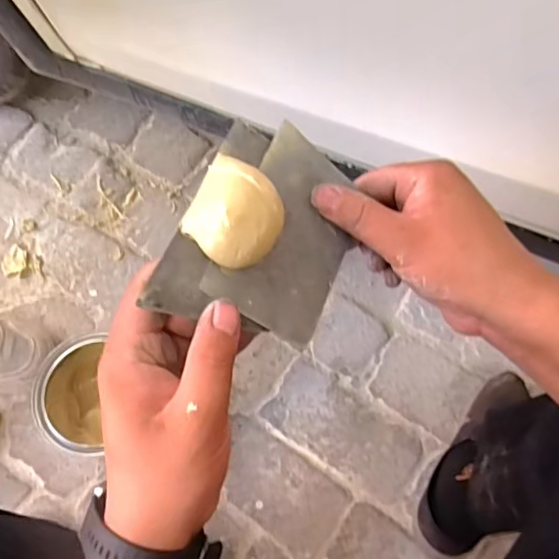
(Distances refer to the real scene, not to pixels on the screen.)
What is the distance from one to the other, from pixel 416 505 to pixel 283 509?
191 mm

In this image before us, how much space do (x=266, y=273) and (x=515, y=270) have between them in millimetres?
139

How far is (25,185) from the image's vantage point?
947 millimetres

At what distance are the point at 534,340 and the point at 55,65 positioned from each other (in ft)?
2.17

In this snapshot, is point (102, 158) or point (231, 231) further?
point (102, 158)

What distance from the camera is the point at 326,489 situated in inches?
30.25

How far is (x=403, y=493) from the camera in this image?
76.8cm

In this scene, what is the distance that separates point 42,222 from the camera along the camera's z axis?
919 millimetres

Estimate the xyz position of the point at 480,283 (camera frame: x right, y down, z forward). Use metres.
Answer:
(0.112, 0.002, 0.293)

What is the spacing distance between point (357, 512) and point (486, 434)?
0.739 feet

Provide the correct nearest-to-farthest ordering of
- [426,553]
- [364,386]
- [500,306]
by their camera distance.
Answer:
[500,306] < [426,553] < [364,386]

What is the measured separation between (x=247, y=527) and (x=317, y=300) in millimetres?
553

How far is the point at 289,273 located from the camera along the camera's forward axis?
1.047 feet

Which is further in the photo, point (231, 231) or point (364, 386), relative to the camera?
point (364, 386)

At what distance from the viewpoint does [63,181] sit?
945mm

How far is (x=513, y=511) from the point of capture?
569 millimetres

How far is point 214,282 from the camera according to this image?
29.2cm

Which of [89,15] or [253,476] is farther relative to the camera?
[253,476]

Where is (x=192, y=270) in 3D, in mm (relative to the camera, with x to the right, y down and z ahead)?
(-48, -5, 288)

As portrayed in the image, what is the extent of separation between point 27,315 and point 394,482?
2.089 feet

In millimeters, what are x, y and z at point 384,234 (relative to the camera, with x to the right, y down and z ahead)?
(62, -27, 311)

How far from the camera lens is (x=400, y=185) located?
1.090ft

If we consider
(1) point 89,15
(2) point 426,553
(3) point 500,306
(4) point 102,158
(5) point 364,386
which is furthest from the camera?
(4) point 102,158
